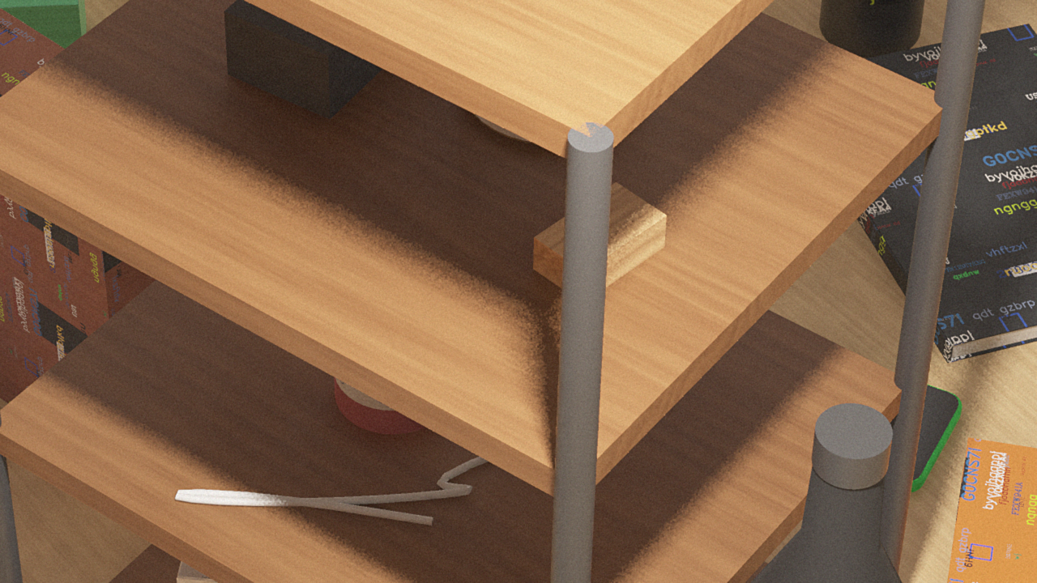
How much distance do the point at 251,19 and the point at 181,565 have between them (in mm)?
291

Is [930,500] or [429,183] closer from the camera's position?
[429,183]

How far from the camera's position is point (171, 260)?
4.085 ft

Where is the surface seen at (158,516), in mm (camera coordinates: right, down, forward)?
(-153, 96, 1370)

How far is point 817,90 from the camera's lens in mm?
1326

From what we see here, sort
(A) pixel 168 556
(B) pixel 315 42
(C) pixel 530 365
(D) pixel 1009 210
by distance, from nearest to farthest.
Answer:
(C) pixel 530 365
(B) pixel 315 42
(A) pixel 168 556
(D) pixel 1009 210

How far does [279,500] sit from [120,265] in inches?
8.01

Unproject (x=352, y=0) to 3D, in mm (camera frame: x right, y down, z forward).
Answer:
(-57, -99, 1100)

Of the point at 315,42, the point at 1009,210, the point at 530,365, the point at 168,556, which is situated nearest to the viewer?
the point at 530,365

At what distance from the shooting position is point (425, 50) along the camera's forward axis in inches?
42.58

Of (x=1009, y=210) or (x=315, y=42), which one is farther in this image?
(x=1009, y=210)

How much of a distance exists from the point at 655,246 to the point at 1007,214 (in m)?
0.558

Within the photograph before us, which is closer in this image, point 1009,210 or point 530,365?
point 530,365

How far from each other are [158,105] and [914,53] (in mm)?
671

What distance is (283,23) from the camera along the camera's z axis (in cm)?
129.8

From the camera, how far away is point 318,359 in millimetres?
1221

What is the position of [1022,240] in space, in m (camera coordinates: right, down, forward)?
(0.273, -0.027, 1.750)

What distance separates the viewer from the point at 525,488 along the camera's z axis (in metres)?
1.386

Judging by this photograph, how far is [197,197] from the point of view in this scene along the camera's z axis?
1272 millimetres

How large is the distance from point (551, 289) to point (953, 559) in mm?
413

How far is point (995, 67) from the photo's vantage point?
1.856 metres

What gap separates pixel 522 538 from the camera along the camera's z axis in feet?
4.479

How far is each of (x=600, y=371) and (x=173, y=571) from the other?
49.7 centimetres
